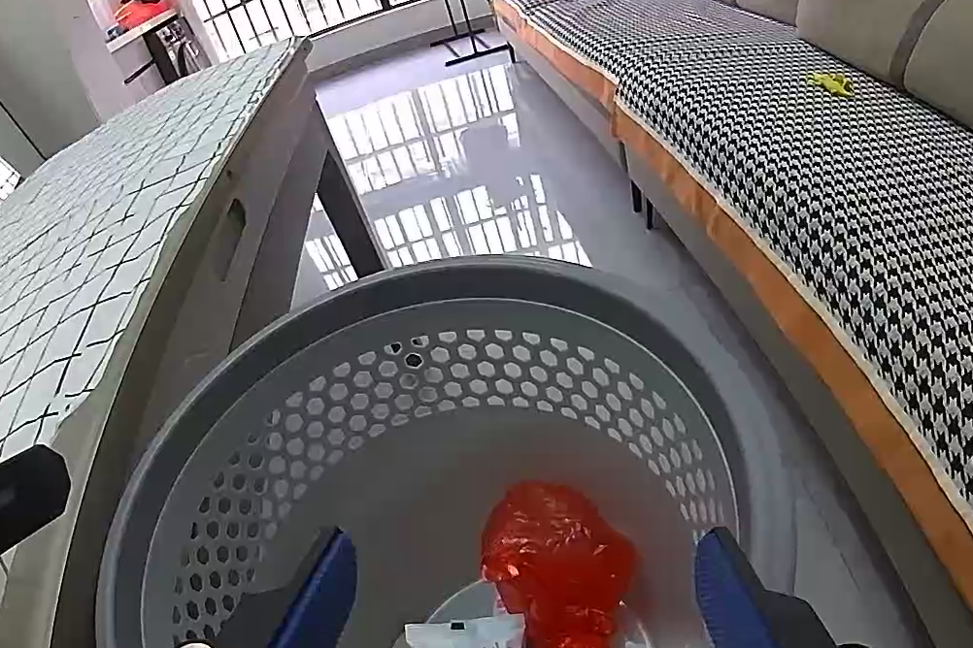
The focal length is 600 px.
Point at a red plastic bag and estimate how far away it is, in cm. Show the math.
Position in the image: (557, 564)
Edges: (482, 567), (622, 599)
Span in the image = sqrt((622 - 482)^2 + (599 - 567)^2) = 144 px
Physical span ≈ 7.7 cm
Distance = focal length * physical span / span in the image = 600 * 7.7 / 144 = 32.1 cm
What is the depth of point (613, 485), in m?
0.303
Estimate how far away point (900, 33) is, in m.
0.838
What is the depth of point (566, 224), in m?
1.556
